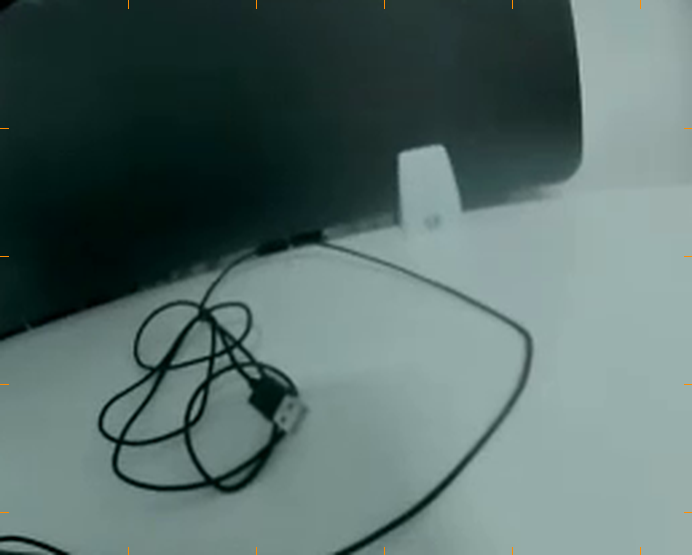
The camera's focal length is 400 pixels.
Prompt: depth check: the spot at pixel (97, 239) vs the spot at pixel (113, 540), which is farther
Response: the spot at pixel (97, 239)

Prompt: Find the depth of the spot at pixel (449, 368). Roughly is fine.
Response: roughly 202 mm

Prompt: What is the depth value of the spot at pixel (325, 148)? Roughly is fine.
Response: roughly 295 mm

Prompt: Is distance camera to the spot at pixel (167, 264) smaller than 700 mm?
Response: yes

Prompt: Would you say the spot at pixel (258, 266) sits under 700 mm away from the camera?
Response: yes

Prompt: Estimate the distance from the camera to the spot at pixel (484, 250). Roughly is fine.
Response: roughly 289 mm

